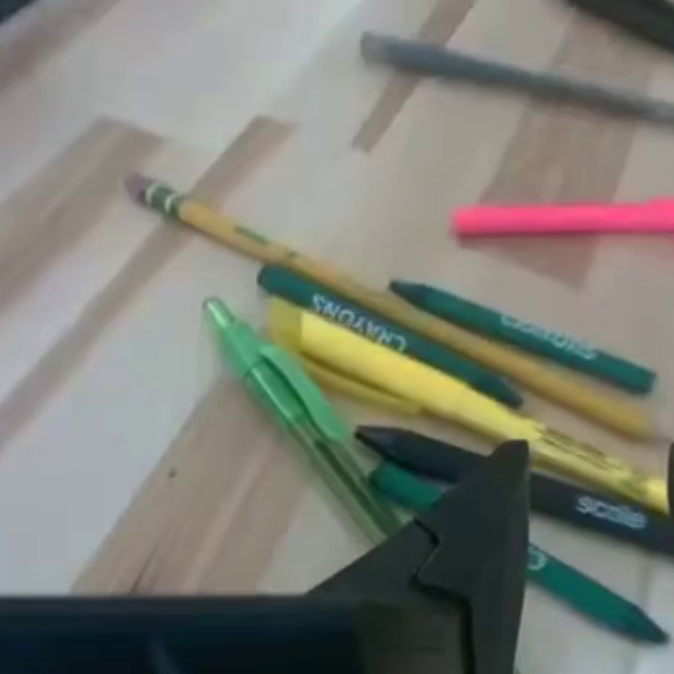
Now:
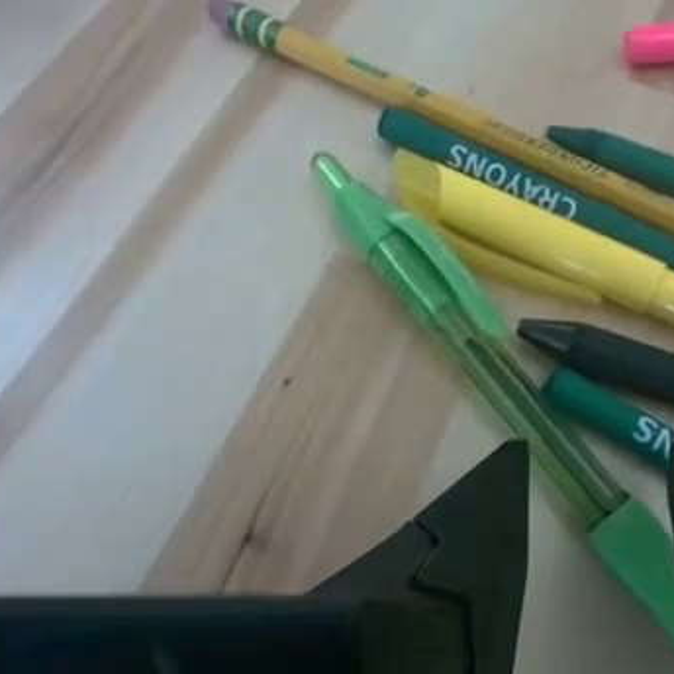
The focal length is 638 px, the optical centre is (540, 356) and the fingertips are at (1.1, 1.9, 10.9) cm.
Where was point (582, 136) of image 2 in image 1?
[415, 289]
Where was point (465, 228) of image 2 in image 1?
[319, 357]
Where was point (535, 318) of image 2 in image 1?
[368, 424]
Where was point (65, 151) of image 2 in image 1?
out of view
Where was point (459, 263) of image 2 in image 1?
[312, 384]
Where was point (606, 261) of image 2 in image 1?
[425, 382]
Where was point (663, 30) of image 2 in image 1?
[480, 210]
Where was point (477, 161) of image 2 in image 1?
[332, 307]
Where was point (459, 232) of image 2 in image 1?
[314, 360]
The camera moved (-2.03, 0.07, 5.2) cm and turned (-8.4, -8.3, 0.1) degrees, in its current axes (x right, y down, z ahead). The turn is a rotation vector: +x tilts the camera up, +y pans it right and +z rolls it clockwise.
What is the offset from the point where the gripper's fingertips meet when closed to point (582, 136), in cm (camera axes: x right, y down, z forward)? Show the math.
Match in image 1: (415, 289)
Lens distortion: small
Corrected for the turn = (415, 289) rotated by (8.4, 8.3, -0.1) degrees = (507, 194)
Shift in x = 507 - 582 = -75 px
Pixels from centre = 507 - 540 = -33 px
Depth = (focal length × move right - pixels from centre × move ahead) / shift = (638 × (-2.03) - (-33) × 5.2) / (-75) = (-1295.14 - (-171.6)) / (-75) = -1123.54 / (-75) = 15.0 cm
Right of the camera = (x - centre x) × depth / focal length = (582 - 540) × 15.0 / 638 = 1.0 cm
Down from the camera = (y - centre y) × depth / focal length = (136 - 356) × 15.0 / 638 = -5.2 cm
From the fingertips = (right, down, depth) - fingertips = (1.0, -5.2, 15.0) - (1.1, 1.9, 10.9) = (-0.1, -7.1, 4.1) cm
If I closed now, would that point be between the fingertips? no
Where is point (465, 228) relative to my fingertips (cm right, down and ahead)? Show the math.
Match in image 1: (319, 357)
Lens distortion: small
Corrected for the turn = (319, 357) rotated by (8.4, 8.3, -0.1) degrees = (417, 265)
Shift in x = 417 - 465 = -48 px
Pixels from centre = 417 - 540 = -123 px
Depth = (focal length × move right - pixels from centre × move ahead) / shift = (638 × (-2.03) - (-123) × 5.2) / (-48) = (-1295.14 - (-639.6)) / (-48) = -655.54 / (-48) = 13.7 cm
Right of the camera = (x - centre x) × depth / focal length = (465 - 540) × 13.7 / 638 = -1.6 cm
Down from the camera = (y - centre y) × depth / focal length = (228 - 356) × 13.7 / 638 = -2.7 cm
From the fingertips = (right, down, depth) - fingertips = (-1.6, -2.7, 13.7) - (1.1, 1.9, 10.9) = (-2.7, -4.6, 2.8) cm
If I closed now, would that point be between the fingertips? no
